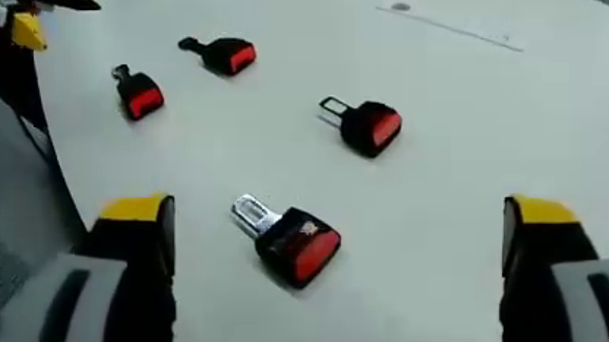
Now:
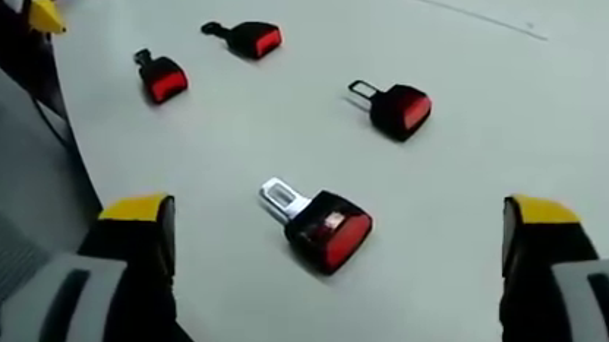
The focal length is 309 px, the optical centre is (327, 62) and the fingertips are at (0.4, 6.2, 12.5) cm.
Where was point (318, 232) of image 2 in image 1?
[287, 247]
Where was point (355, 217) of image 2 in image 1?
[323, 233]
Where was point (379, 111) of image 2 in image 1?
[350, 128]
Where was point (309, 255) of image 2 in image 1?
[279, 269]
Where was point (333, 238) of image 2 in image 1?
[302, 253]
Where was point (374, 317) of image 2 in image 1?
[345, 331]
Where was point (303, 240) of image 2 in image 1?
[273, 254]
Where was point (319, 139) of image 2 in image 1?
[290, 155]
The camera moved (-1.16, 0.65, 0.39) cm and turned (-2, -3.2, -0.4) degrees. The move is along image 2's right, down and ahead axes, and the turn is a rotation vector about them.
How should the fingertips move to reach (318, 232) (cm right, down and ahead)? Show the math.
Same point in image 1: (287, 247)
Lens distortion: too large to triangulate
Depth by eye ≈ 18.0 cm
Right of the camera ≈ -0.6 cm
Down from the camera ≈ 11.1 cm
From the fingertips = (right, down, depth) − fingertips = (-0.6, 11.1, 18.0) − (0.4, 6.2, 12.5) = (-1.0, 4.9, 5.5) cm
If I closed now, would that point be between the fingertips? no
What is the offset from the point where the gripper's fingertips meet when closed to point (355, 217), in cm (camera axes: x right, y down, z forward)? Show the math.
Same point in image 1: (323, 233)
Lens distortion: too large to triangulate
Depth by eye ≈ 19.0 cm
Right of the camera ≈ 1.9 cm
Down from the camera ≈ 10.5 cm
From the fingertips = (right, down, depth) − fingertips = (1.9, 10.5, 19.0) − (0.4, 6.2, 12.5) = (1.5, 4.3, 6.5) cm
If I closed now, would that point be between the fingertips? no
